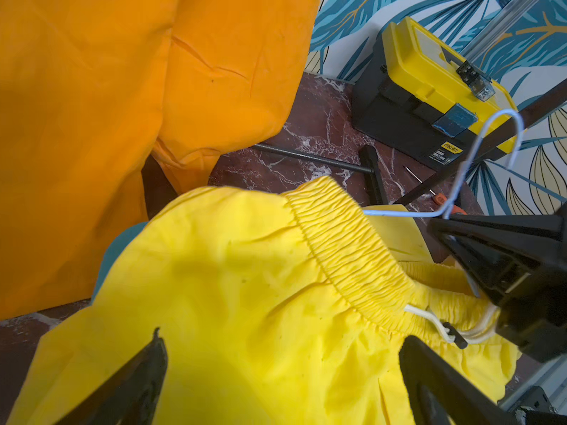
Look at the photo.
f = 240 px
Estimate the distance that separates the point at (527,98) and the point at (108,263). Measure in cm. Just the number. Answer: 91.6
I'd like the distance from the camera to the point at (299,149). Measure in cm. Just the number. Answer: 46.1
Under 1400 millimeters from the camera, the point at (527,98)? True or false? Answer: True.
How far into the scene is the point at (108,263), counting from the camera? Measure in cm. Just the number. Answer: 17.4
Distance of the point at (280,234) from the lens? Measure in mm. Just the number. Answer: 180
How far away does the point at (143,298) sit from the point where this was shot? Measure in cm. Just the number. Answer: 15.0
